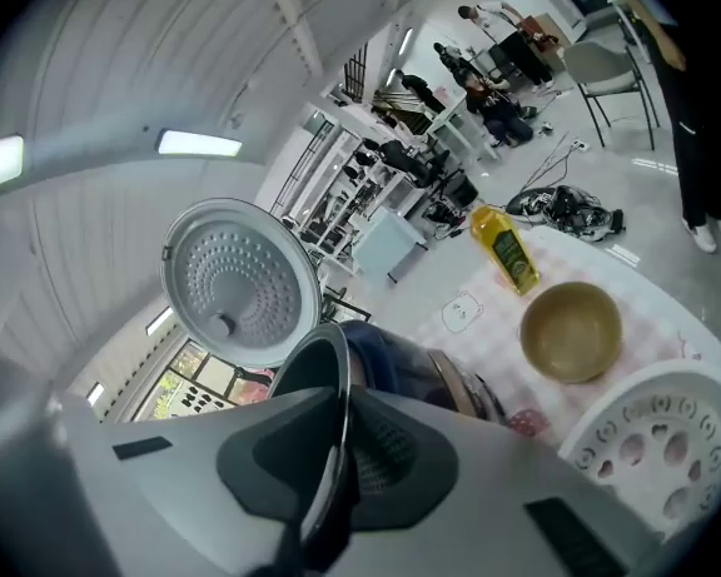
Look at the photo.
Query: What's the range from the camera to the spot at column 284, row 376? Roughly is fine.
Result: Roughly 0.2 meters
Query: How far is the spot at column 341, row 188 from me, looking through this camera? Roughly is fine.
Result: Roughly 3.0 meters
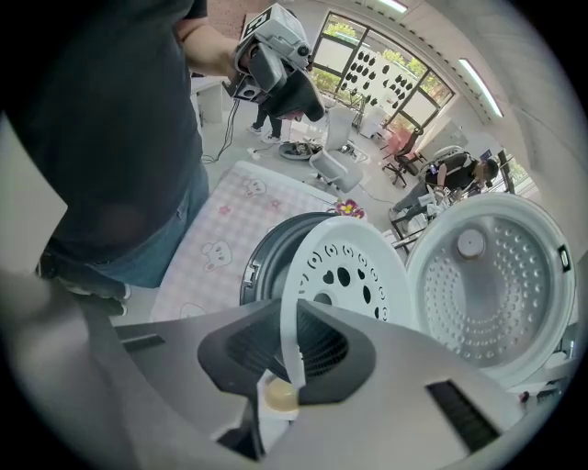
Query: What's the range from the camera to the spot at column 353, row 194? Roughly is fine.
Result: Roughly 1.9 meters
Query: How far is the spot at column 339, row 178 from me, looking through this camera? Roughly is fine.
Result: Roughly 1.2 meters
